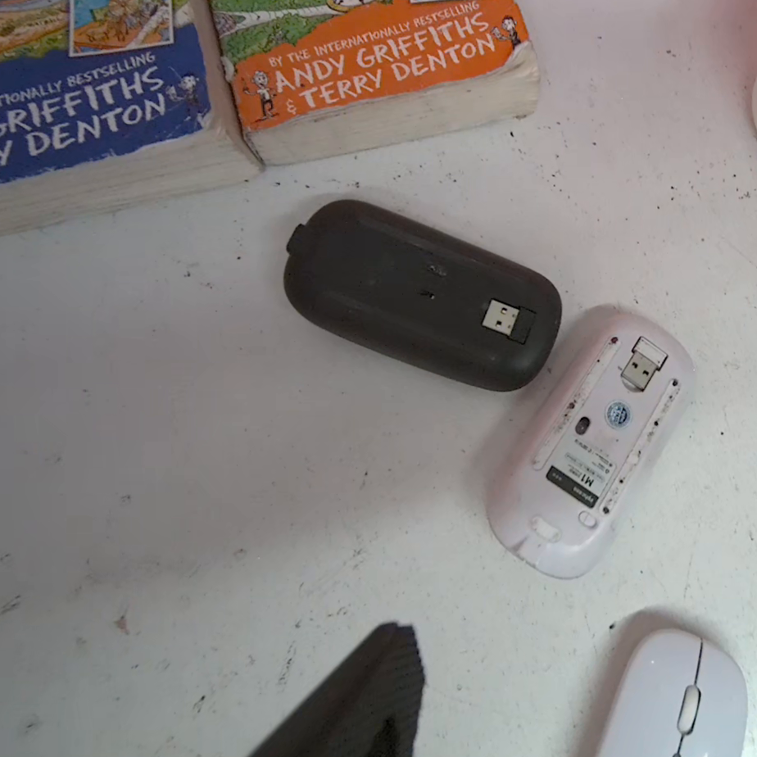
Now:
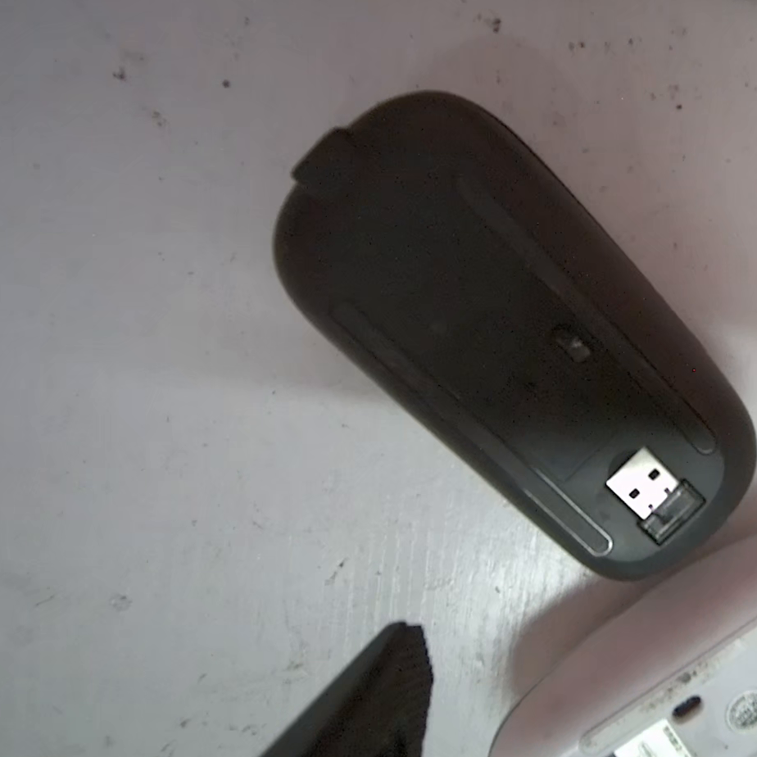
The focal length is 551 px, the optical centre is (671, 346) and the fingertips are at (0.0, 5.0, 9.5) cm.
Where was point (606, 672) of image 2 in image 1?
[528, 430]
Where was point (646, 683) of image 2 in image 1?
[552, 419]
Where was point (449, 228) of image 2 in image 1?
[361, 242]
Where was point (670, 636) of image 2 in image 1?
[553, 396]
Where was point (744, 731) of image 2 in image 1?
[622, 427]
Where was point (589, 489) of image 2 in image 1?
[474, 332]
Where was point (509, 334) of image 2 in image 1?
[406, 273]
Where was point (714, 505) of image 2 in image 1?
[543, 316]
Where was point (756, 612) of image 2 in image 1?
[592, 359]
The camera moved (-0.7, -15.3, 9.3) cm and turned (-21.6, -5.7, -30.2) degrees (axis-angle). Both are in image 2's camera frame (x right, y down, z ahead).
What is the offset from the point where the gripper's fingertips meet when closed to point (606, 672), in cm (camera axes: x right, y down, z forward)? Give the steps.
In image 1: (528, 430)
Lens distortion: small
Corrected for the turn = (528, 430) rotated by (21.6, 5.7, 30.2) degrees = (611, 158)
Shift in y = 158 - 672 = -514 px
Pixels from centre = 158 - 346 = -188 px
Depth = (focal length × move down - pixels from centre × move ahead) / shift = (551 × (-15.3) - (-188) × 9.3) / (-514) = (-8430.3 - (-1748.4)) / (-514) = -6681.9 / (-514) = 13.0 cm
Right of the camera ≈ -1.5 cm
Down from the camera ≈ 7.2 cm
From the fingertips = (right, down, depth) - fingertips = (-1.5, 7.2, 13.0) - (0.0, 5.0, 9.5) = (-1.5, 2.2, 3.5) cm
Would closing now pinch that exact spot? no
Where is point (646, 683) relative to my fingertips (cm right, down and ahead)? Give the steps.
In image 1: (552, 419)
Lens distortion: small
Corrected for the turn = (552, 419) rotated by (21.6, 5.7, 30.2) degrees = (637, 160)
Shift in y = 160 - 683 = -523 px
Pixels from centre = 160 - 346 = -186 px
Depth = (focal length × move down - pixels from centre × move ahead) / shift = (551 × (-15.3) - (-186) × 9.3) / (-523) = (-8430.3 - (-1729.8)) / (-523) = -6700.5 / (-523) = 12.8 cm
Right of the camera ≈ -0.6 cm
Down from the camera ≈ 7.3 cm
From the fingertips = (right, down, depth) - fingertips = (-0.6, 7.3, 12.8) - (0.0, 5.0, 9.5) = (-0.6, 2.3, 3.3) cm
Would closing now pinch that exact spot? no
